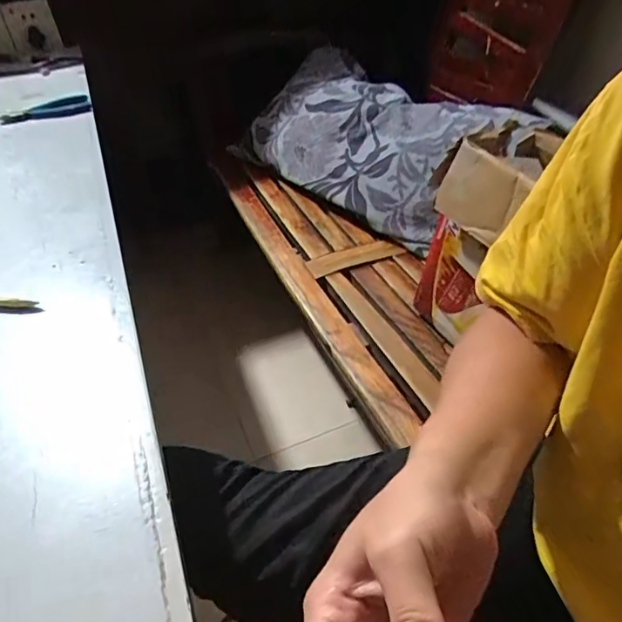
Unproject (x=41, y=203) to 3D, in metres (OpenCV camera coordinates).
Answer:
(-0.315, -0.126, 0.624)

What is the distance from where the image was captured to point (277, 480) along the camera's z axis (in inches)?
18.38

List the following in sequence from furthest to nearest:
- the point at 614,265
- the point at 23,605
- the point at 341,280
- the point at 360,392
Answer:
the point at 341,280 → the point at 360,392 → the point at 23,605 → the point at 614,265

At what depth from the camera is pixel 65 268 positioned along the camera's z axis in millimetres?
522

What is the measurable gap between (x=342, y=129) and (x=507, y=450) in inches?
34.35

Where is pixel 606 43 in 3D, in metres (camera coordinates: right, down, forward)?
(0.501, -0.454, 0.907)

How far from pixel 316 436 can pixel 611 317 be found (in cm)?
80.1

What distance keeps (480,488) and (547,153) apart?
0.596 m

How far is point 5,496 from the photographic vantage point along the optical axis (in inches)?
13.62

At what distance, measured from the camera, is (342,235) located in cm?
98.0

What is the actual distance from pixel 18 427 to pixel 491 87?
0.976m

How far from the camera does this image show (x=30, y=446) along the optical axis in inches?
14.76

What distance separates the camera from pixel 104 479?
0.353 metres

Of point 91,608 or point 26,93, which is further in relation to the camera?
point 26,93

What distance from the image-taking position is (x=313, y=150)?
1.050 m

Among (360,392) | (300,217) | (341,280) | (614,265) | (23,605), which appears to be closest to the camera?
(614,265)

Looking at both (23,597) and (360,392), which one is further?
(360,392)

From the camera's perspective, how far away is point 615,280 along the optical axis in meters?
0.266

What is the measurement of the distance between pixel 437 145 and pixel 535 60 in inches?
8.96

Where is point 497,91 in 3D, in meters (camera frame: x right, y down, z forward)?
(0.351, -0.413, 1.005)

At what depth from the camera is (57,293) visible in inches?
19.13

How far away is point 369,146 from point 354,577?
0.896m

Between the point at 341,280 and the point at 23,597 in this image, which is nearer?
the point at 23,597
